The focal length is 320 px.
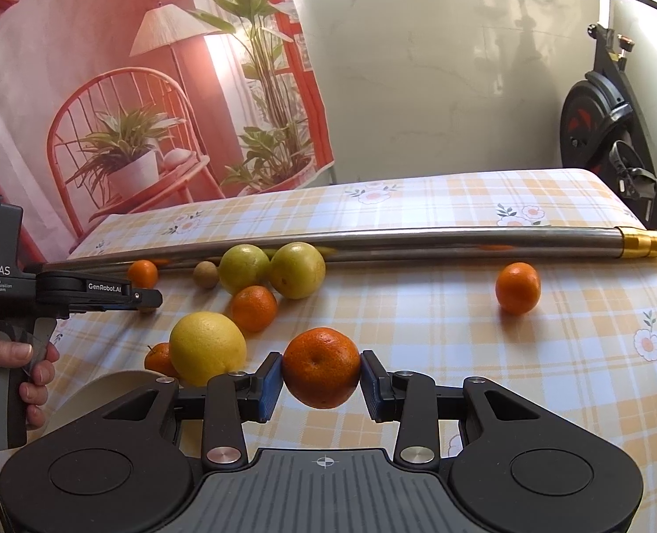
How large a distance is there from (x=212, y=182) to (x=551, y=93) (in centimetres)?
133.6

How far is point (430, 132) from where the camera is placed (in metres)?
1.223

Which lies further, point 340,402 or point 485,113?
point 485,113

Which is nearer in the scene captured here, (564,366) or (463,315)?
(564,366)

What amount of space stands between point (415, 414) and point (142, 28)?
942 mm

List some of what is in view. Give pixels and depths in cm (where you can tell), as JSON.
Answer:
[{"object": "exercise bike", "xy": [600, 115]}, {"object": "lone orange", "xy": [518, 287], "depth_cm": 20.2}, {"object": "yellow citrus", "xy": [207, 347], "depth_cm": 19.9}, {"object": "pale bowl", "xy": [111, 392]}]

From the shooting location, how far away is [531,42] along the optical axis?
0.877m

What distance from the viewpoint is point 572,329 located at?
190mm

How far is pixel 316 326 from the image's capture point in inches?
9.98

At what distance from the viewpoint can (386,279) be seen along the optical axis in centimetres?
27.5

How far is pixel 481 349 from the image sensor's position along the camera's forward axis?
0.202 meters

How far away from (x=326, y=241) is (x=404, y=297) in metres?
0.085

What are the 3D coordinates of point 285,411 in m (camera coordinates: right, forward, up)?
(-0.028, 0.201, -0.096)

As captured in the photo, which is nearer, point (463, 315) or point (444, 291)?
point (463, 315)

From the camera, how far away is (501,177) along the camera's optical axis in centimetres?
37.3

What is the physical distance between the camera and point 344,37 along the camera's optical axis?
1029 millimetres

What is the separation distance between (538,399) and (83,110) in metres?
0.918

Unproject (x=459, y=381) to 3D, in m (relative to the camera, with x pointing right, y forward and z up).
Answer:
(0.084, 0.189, -0.073)
